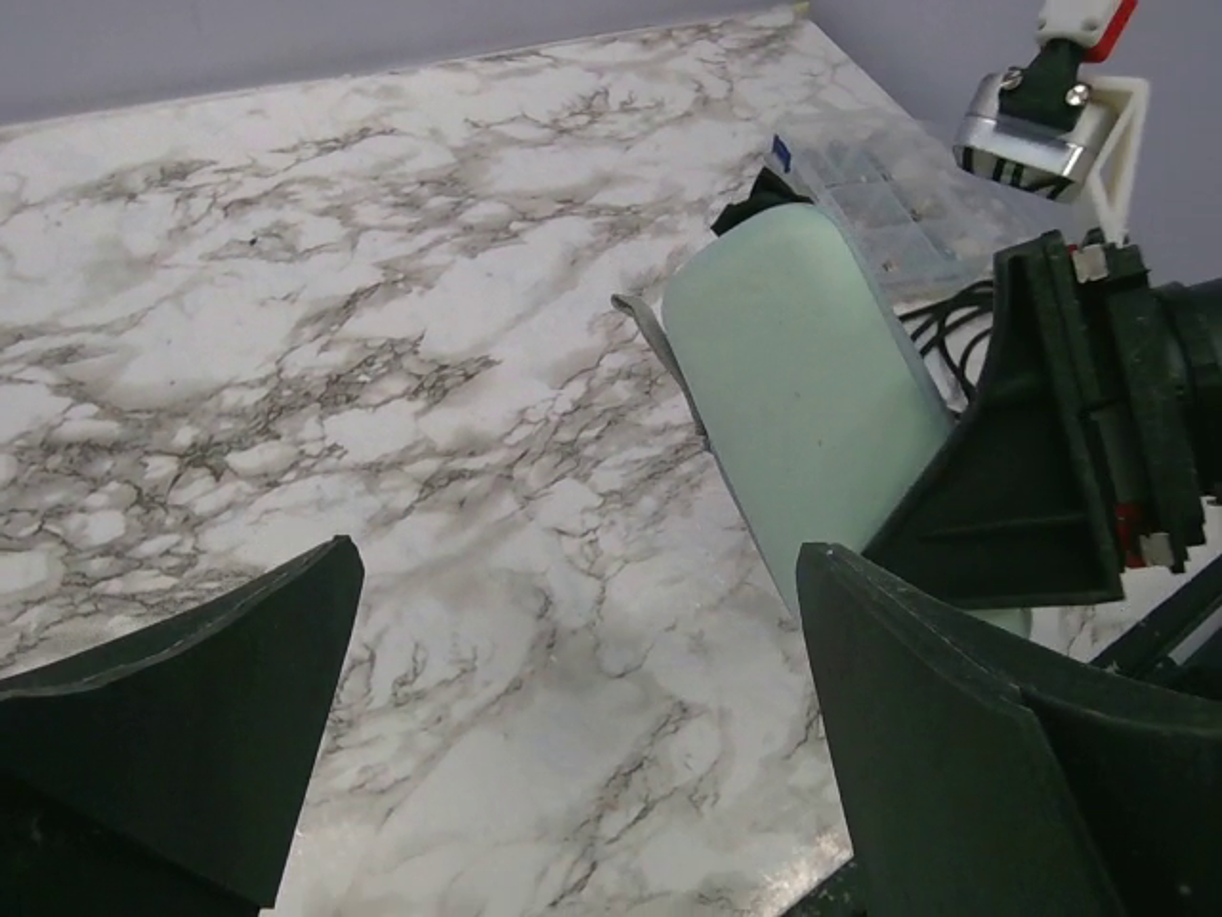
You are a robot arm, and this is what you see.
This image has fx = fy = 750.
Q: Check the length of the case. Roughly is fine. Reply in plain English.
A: 115 mm end to end.
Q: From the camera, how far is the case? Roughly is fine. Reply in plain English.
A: It's roughly 250 mm from the lens.
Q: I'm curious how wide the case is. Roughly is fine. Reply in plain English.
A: 77 mm or so.
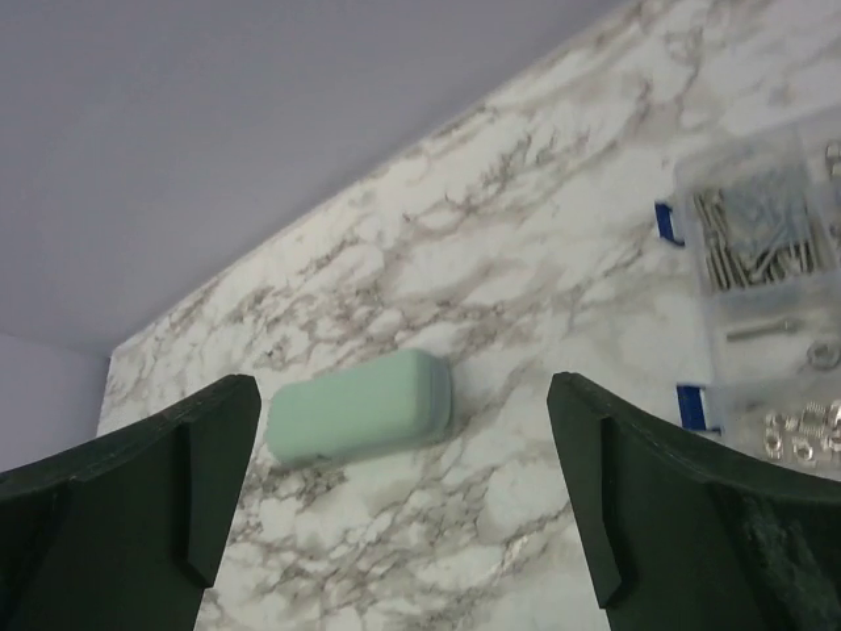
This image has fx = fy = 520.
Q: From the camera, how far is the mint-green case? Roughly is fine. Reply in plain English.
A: It's roughly 409 mm from the lens.
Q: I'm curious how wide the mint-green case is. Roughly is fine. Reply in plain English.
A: 73 mm or so.
